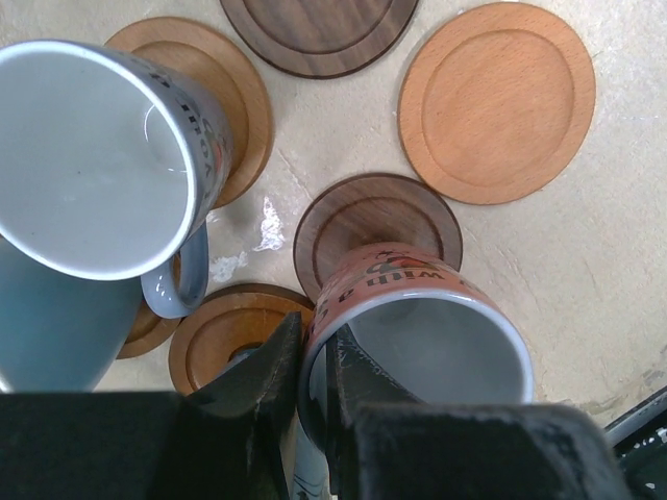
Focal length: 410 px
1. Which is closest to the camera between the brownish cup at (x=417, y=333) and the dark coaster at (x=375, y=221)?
The brownish cup.
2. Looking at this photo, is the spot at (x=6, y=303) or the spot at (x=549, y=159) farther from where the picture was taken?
The spot at (x=549, y=159).
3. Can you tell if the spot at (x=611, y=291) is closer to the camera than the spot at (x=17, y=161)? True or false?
False.
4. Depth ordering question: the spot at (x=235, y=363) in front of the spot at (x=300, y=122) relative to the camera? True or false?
False.
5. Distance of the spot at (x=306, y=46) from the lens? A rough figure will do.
Roughly 181 mm.
